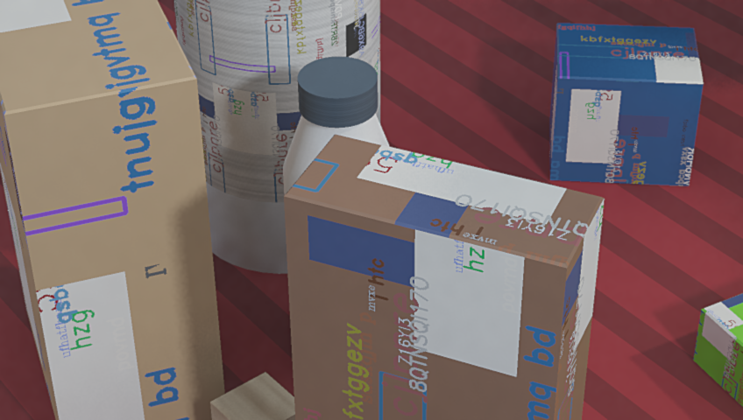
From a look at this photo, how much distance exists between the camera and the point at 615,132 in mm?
727

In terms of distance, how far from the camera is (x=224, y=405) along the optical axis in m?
0.58

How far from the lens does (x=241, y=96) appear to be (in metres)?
0.64

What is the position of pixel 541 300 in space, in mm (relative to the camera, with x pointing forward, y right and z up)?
(446, 50, -27)

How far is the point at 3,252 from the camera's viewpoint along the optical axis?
2.314 feet

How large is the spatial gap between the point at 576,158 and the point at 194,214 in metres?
0.25

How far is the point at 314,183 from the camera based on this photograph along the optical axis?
46.9cm

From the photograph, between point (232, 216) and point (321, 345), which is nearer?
point (321, 345)

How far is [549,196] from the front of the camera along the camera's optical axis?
0.46 m

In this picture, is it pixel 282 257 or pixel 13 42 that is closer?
pixel 13 42

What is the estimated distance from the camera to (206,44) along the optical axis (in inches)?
24.85

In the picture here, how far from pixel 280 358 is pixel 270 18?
143 millimetres

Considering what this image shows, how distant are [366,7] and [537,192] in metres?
0.20

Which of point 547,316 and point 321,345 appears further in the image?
point 321,345

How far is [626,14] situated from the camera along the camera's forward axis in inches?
34.66

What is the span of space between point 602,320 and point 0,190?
29.9cm

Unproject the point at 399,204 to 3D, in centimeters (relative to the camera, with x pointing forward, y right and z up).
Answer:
(46.0, 0.8, 0.2)
